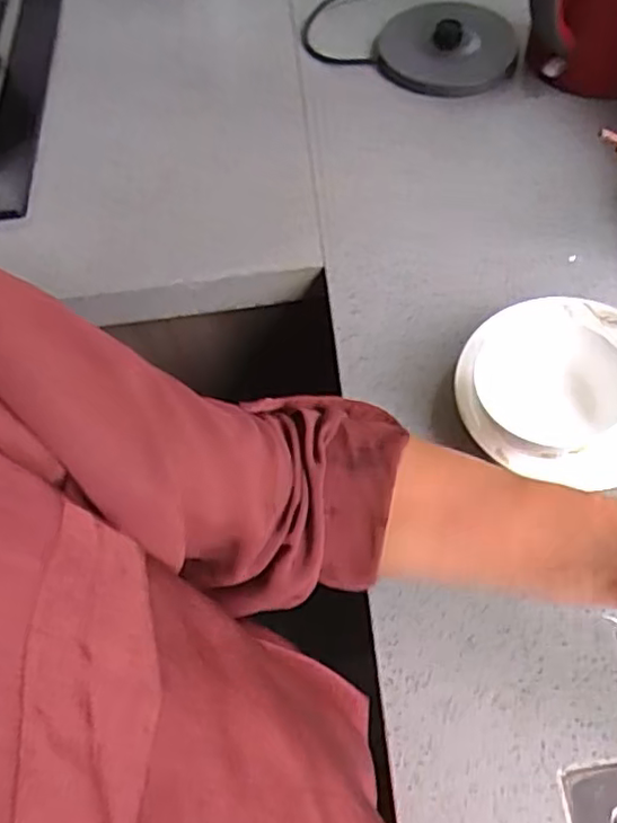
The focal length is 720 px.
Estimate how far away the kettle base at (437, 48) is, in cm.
85.2
